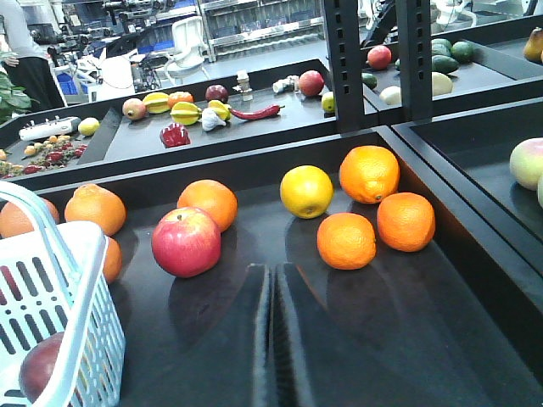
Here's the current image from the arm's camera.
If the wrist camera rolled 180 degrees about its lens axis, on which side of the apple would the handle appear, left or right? right
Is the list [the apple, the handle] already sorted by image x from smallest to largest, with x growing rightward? no
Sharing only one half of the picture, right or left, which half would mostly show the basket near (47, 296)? left
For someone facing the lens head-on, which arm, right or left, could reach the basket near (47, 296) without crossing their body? right
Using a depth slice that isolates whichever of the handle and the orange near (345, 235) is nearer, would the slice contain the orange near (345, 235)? no
